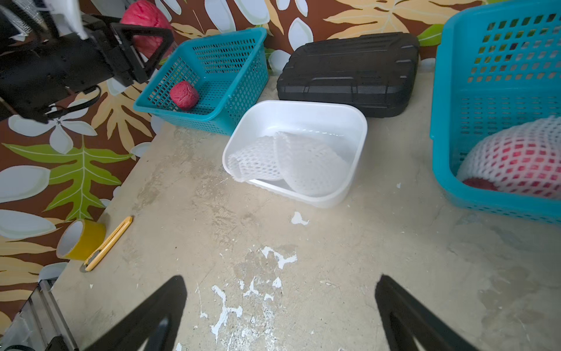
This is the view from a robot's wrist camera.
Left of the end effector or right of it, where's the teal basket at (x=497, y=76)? Right
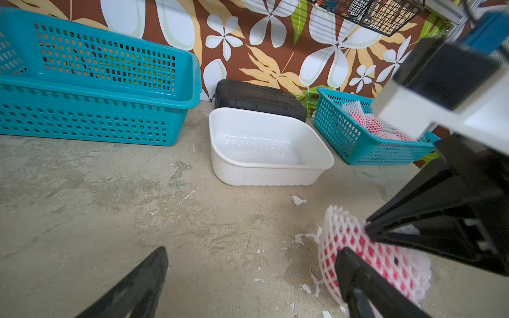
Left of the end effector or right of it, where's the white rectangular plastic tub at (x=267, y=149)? Right
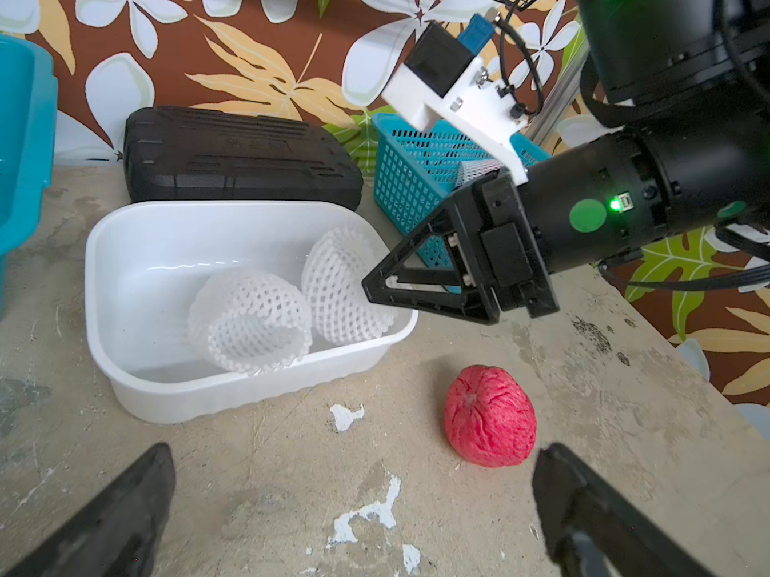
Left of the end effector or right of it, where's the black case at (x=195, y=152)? Left
